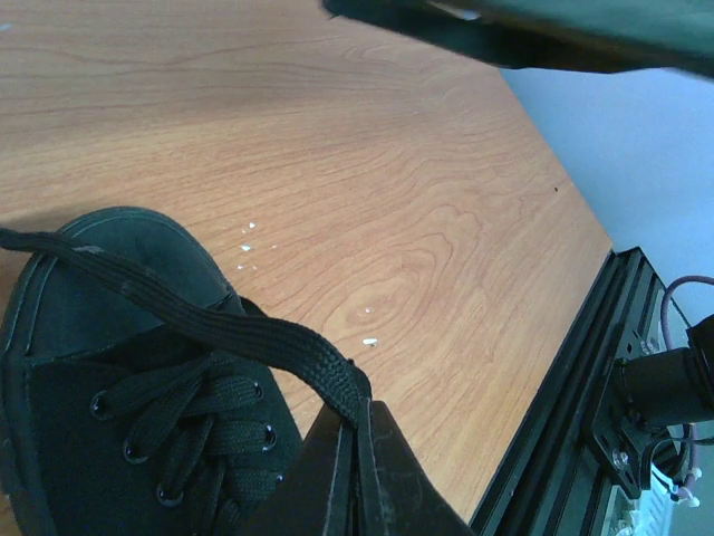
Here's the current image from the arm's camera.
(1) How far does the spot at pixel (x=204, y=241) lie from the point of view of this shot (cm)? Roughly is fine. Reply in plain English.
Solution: From the lens, the spot at pixel (x=204, y=241) is about 22 centimeters away.
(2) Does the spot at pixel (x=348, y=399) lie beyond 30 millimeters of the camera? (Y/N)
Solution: Y.
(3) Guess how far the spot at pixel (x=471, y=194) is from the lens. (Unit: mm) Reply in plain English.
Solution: The spot at pixel (x=471, y=194) lies at roughly 409 millimeters from the camera.
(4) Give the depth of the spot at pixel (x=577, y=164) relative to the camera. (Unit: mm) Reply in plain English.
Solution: Relative to the camera, the spot at pixel (x=577, y=164) sits at a depth of 643 millimeters.
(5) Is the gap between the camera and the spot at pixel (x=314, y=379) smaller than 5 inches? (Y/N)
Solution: Y.
